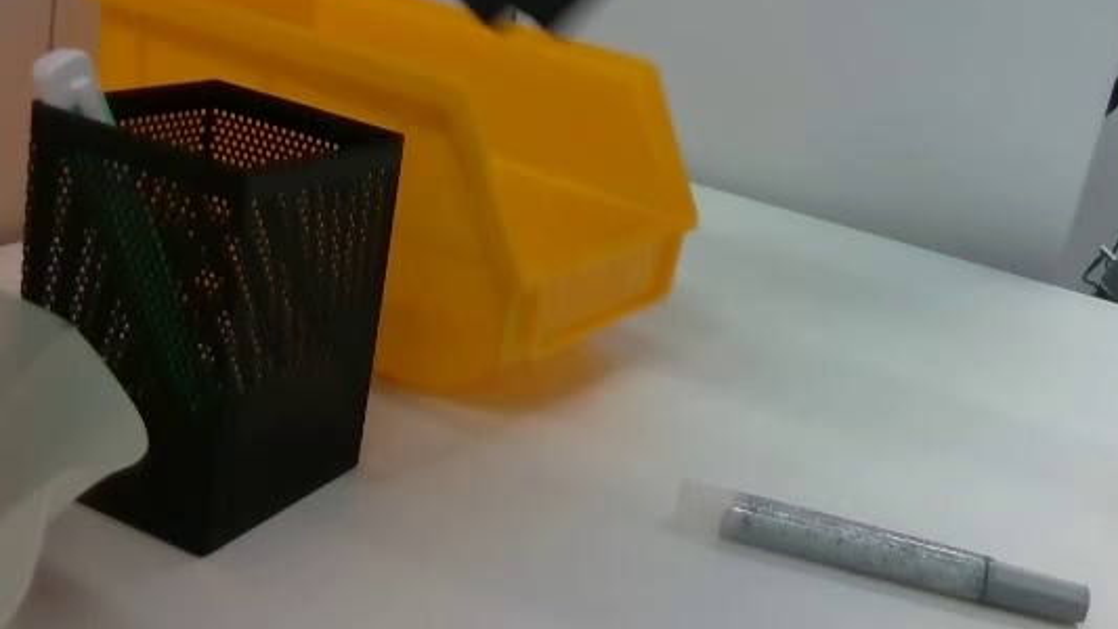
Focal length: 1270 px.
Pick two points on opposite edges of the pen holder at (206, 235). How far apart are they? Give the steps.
Actual size: about 13.9 cm
Edges: (163, 537), (223, 84)
Apparent size = sqrt((223 - 163)^2 + (537 - 84)^2) = 457 px
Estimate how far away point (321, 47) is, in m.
0.44
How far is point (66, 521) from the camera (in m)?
0.35
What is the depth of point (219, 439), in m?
0.34
